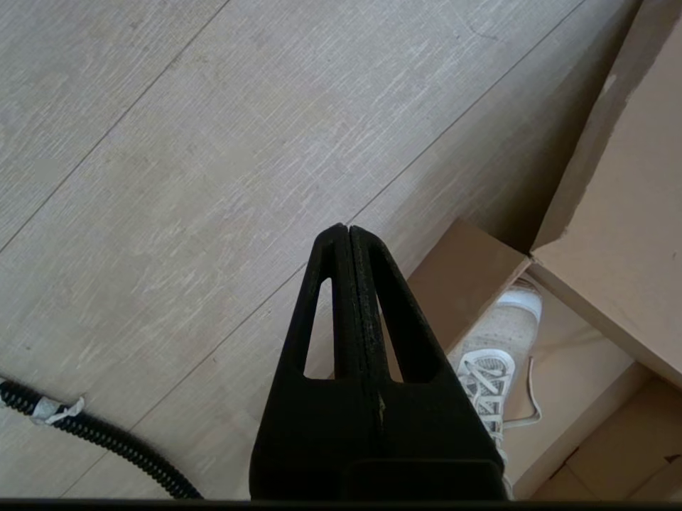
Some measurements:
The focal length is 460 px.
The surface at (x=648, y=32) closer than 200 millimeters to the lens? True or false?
False

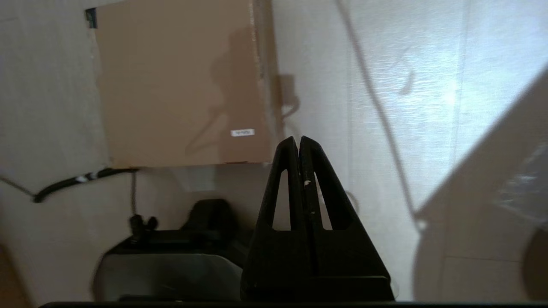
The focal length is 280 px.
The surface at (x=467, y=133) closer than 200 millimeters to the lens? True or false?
False

